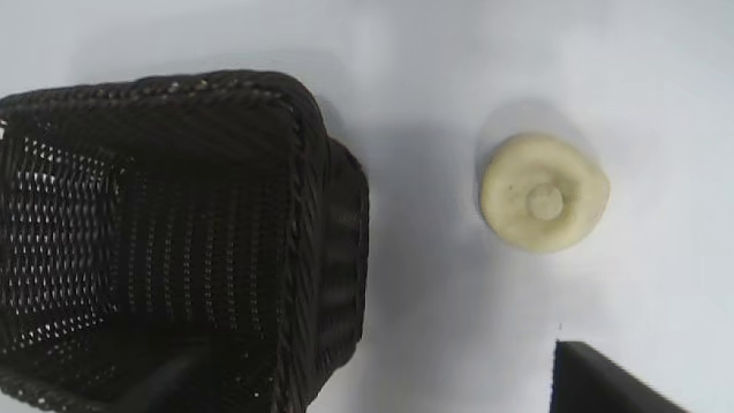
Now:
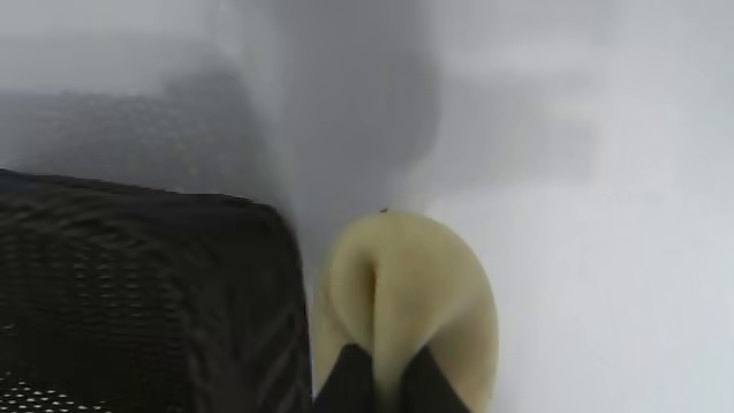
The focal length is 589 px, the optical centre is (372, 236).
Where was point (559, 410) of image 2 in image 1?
[574, 315]
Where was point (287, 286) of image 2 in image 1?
[354, 197]
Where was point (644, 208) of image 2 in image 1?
[635, 133]
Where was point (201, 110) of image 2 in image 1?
hidden
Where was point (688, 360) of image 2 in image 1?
[681, 257]
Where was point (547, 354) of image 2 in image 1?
[564, 265]
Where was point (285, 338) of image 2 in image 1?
[349, 225]
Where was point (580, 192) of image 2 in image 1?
[586, 126]
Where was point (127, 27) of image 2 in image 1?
[256, 50]
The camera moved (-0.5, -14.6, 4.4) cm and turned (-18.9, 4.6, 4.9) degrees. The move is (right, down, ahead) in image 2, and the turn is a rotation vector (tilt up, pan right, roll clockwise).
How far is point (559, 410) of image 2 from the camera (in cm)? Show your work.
Same point in image 1: (574, 315)
Lens distortion: small
Corrected for the turn = (574, 315) rotated by (18.9, -4.6, -4.9) degrees = (522, 104)
Parallax in y = 104 - 410 = -306 px
Pixels from centre = 104 - 236 = -132 px
Depth = (focal length × move down - pixels from centre × move ahead) / parallax = (589 × (-14.6) - (-132) × 4.4) / (-306) = (-8599.4 - (-580.8)) / (-306) = -8018.6 / (-306) = 26.2 cm
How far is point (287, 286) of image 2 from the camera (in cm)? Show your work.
Same point in image 1: (354, 197)
Lens distortion: small
Corrected for the turn = (354, 197) rotated by (18.9, -4.6, -4.9) degrees = (290, -7)
Parallax in y = -7 - 286 = -293 px
Pixels from centre = -7 - 236 = -243 px
Depth = (focal length × move down - pixels from centre × move ahead) / parallax = (589 × (-14.6) - (-243) × 4.4) / (-293) = (-8599.4 - (-1069.2)) / (-293) = -7530.2 / (-293) = 25.7 cm
